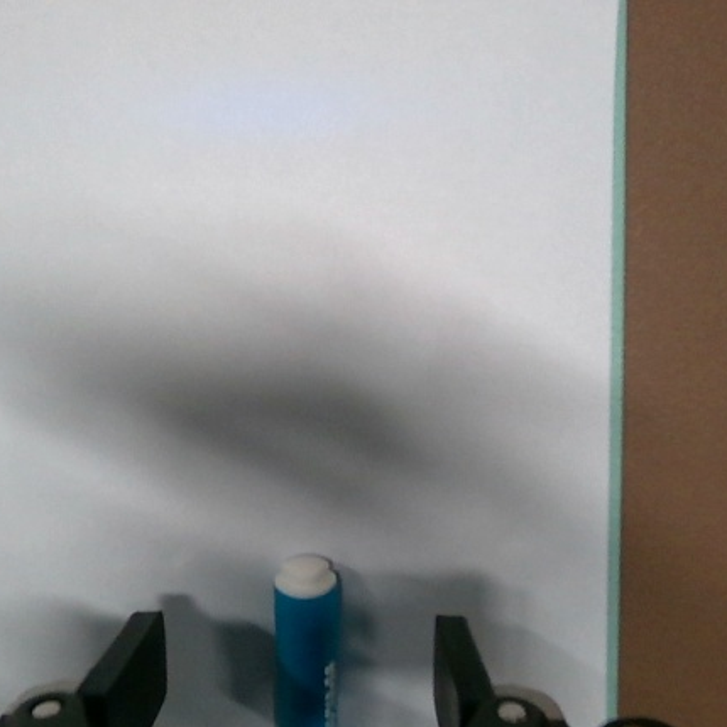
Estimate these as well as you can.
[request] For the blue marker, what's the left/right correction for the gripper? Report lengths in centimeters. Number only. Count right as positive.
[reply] +0.1
